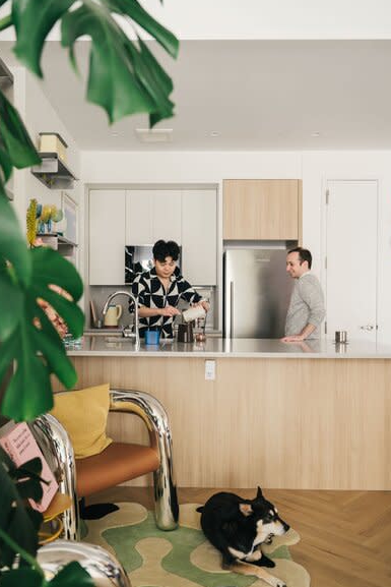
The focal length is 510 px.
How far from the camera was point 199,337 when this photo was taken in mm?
3293

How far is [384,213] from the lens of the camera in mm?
5004

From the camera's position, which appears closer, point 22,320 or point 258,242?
point 22,320

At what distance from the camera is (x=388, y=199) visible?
16.4 ft

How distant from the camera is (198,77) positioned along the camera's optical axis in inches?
131

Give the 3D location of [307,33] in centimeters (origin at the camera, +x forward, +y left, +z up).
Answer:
(279, -61, 142)

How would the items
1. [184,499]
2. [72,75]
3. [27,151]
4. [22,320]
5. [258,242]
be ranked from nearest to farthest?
1. [22,320]
2. [27,151]
3. [184,499]
4. [72,75]
5. [258,242]

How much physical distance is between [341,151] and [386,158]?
1.47ft

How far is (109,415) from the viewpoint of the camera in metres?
2.98

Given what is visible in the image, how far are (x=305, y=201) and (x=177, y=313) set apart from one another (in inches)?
87.7

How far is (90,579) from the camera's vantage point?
0.51 m

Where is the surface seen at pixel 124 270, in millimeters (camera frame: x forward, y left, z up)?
(5113, 715, 235)

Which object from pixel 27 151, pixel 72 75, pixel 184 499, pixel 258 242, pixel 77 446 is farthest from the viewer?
pixel 258 242

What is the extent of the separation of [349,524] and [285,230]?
304 centimetres

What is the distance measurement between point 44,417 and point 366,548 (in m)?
1.49

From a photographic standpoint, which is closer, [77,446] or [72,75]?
[77,446]

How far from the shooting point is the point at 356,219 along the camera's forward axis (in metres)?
5.02

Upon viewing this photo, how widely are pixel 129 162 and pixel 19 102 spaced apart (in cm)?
186

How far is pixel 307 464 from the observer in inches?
115

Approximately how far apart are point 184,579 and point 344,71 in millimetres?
3000

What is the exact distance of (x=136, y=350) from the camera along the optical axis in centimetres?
280

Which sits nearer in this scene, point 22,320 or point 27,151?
point 22,320

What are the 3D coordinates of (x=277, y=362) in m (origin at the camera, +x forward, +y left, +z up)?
(2.92, -0.47, -0.40)
